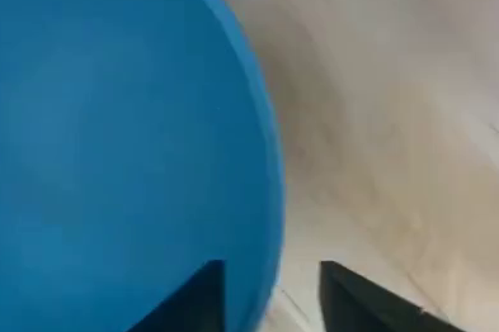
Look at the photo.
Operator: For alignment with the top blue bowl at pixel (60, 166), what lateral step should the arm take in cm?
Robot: left 8.3
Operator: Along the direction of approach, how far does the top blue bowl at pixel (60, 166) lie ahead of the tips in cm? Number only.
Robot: 6.2
